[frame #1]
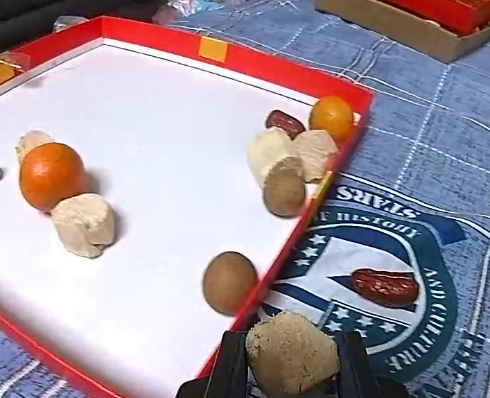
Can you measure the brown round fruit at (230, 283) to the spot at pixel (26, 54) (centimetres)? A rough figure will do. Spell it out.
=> twenty-six centimetres
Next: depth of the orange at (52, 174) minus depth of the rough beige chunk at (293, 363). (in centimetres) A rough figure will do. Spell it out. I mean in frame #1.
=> eight centimetres
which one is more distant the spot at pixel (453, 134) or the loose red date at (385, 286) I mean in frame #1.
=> the spot at pixel (453, 134)
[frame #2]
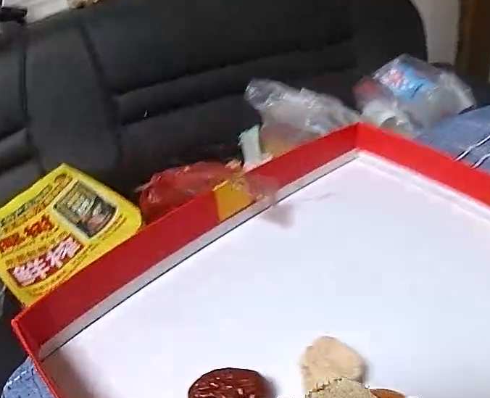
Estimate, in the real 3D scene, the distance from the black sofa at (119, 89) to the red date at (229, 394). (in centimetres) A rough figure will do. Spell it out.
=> ninety-one centimetres
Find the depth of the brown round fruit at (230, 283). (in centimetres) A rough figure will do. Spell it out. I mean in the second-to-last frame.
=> seventeen centimetres
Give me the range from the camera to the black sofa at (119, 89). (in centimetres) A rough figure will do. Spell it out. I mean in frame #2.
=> ninety-six centimetres
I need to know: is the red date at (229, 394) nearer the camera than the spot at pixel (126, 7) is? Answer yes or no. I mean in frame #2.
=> yes
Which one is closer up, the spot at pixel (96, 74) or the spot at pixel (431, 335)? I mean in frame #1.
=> the spot at pixel (431, 335)
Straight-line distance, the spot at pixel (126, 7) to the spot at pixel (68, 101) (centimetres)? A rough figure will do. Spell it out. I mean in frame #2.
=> twenty-five centimetres
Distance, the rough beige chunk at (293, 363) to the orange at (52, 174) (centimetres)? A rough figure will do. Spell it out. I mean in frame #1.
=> fourteen centimetres
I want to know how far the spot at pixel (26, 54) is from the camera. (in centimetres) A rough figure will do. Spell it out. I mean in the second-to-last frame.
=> twenty-nine centimetres
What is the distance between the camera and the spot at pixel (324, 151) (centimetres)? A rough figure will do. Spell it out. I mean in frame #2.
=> thirty centimetres
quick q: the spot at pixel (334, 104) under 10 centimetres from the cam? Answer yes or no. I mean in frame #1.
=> no
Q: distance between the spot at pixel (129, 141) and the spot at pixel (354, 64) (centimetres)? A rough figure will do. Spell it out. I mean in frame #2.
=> sixty-one centimetres
